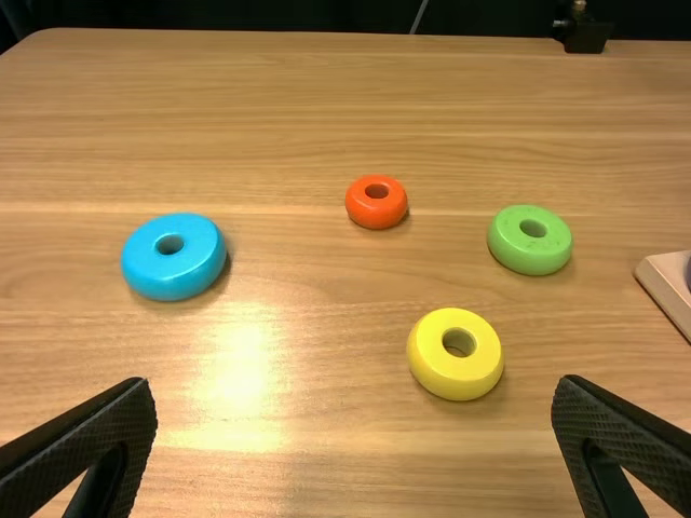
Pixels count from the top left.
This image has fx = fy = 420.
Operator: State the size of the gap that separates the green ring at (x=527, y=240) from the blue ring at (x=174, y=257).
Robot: About 0.165 m
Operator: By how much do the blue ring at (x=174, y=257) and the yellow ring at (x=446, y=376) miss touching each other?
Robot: About 0.118 m
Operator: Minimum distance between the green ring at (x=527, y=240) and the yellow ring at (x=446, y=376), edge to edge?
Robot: About 0.058 m
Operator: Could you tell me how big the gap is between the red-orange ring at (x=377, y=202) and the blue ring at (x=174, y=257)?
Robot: About 0.083 m
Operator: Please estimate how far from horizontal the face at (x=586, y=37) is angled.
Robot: About 83°
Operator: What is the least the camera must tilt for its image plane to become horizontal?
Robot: About 43°
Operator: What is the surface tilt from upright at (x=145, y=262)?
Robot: About 86°
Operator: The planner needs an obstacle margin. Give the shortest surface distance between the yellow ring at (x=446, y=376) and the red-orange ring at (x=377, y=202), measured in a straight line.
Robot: About 0.081 m
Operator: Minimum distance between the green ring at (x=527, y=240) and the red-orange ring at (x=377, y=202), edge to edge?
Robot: About 0.055 m
